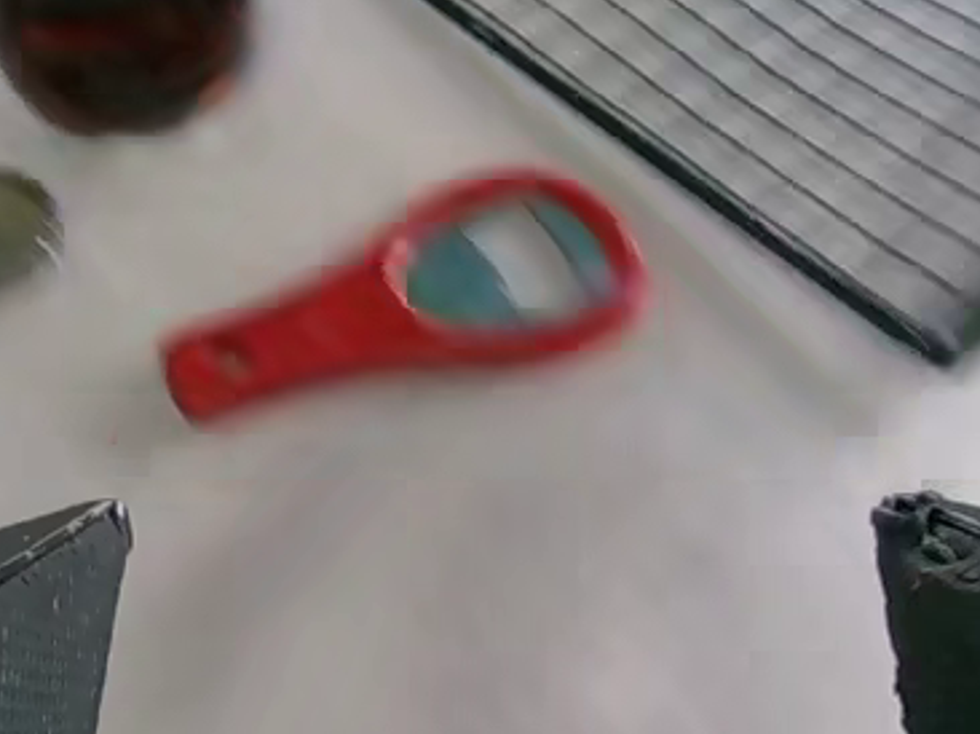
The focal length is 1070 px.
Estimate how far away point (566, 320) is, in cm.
18.5
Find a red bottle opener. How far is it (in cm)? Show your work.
Location: (362, 317)
Endpoints: (173, 335), (632, 243)
Size in pixels = sqrt((632 - 173)^2 + (335 - 243)^2) = 468 px
Actual size ≈ 8.4 cm
Depth = focal length * actual size / size in pixels = 1070 * 8.4 / 468 = 19.2 cm
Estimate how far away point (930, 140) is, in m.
0.217
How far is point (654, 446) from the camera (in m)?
0.171
